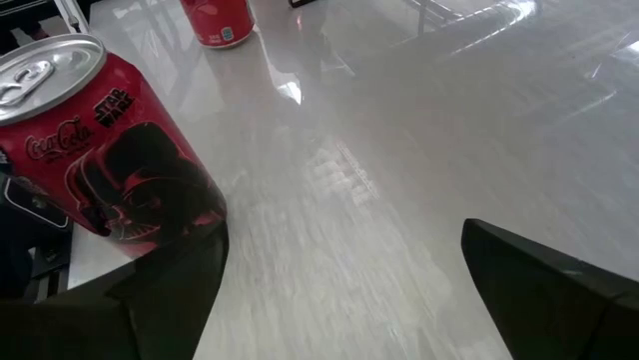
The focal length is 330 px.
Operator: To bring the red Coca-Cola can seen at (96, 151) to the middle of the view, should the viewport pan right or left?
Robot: Left
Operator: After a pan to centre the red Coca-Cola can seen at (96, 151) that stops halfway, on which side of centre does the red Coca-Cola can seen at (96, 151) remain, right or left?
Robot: Left
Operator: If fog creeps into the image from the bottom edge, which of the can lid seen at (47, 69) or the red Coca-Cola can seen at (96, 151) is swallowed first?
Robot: The red Coca-Cola can
